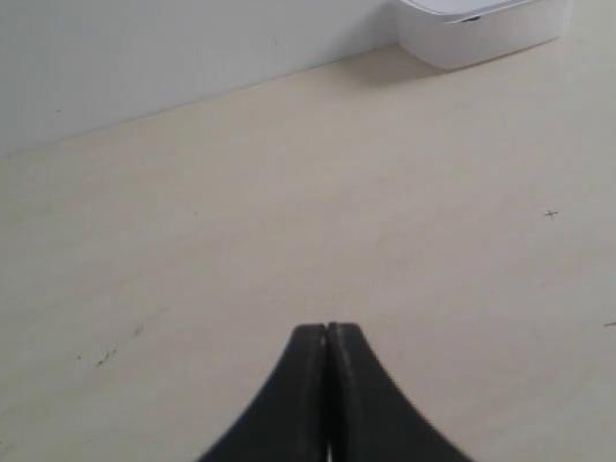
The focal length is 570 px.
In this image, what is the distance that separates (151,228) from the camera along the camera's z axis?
0.476 meters

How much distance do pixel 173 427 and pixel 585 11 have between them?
684mm

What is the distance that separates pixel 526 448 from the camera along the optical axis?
27.5 centimetres

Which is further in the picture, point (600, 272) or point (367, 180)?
point (367, 180)

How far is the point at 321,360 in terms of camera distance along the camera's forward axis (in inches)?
3.89

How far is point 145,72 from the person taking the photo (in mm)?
631

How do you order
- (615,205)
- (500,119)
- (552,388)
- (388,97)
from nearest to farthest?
(552,388)
(615,205)
(500,119)
(388,97)

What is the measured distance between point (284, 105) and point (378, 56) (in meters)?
0.153

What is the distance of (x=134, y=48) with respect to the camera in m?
0.613

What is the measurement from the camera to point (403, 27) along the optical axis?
2.195 ft

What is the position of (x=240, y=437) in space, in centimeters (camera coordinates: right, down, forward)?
(-0.9, 2.7, 7.7)

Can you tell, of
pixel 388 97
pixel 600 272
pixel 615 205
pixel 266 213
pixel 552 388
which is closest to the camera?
pixel 552 388

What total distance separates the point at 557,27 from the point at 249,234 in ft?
1.454

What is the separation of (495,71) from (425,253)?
309mm

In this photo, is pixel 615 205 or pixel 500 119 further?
pixel 500 119

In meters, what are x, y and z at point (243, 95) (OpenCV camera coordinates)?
(-0.075, -0.159, 0.667)

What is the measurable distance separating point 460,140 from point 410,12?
0.214 m

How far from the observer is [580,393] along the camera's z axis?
0.293 meters

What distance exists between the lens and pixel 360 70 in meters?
0.671

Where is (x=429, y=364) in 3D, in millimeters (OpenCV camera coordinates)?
(68, 75, 323)

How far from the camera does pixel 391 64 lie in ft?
2.194

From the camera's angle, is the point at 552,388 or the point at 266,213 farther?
the point at 266,213

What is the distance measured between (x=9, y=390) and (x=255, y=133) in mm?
325
